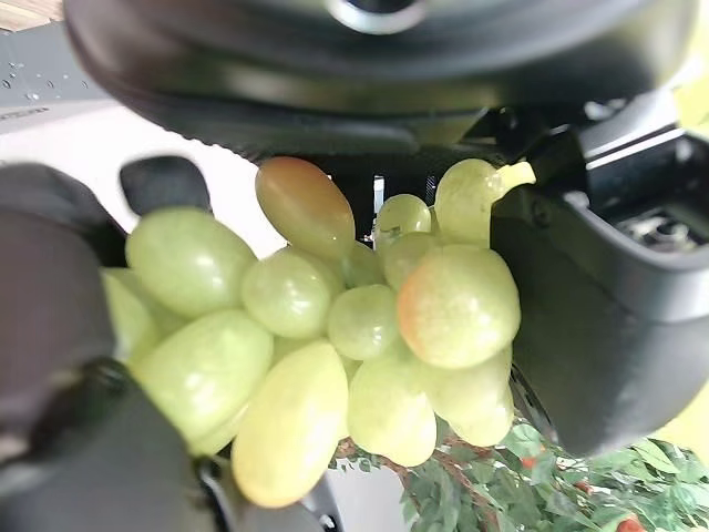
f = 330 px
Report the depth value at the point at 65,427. 5.1 centimetres
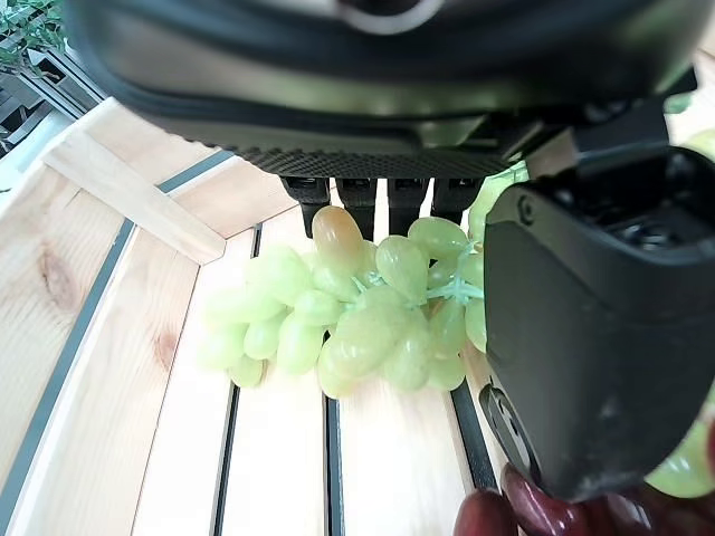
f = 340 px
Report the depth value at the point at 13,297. 18.4 centimetres
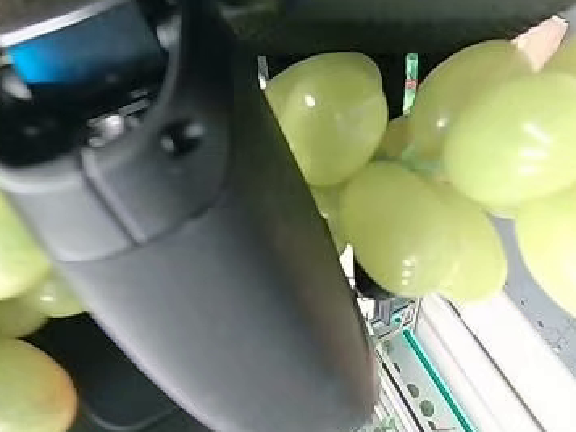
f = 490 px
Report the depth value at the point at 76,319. 13.8 centimetres
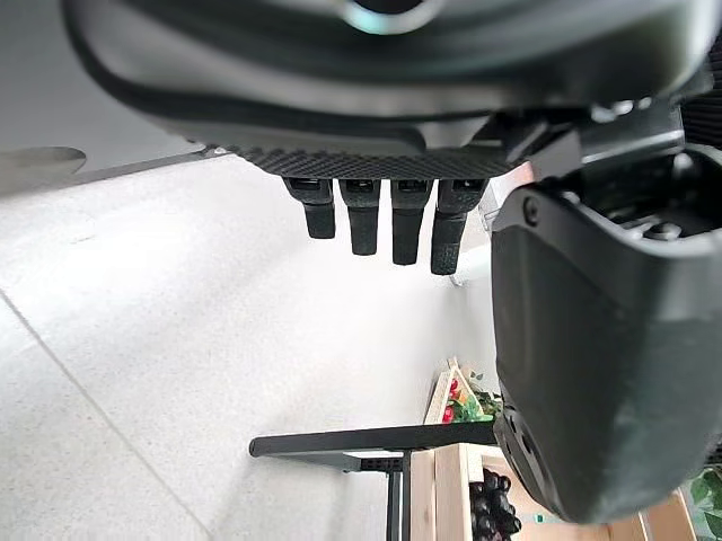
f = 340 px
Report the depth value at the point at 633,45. 4.3 centimetres
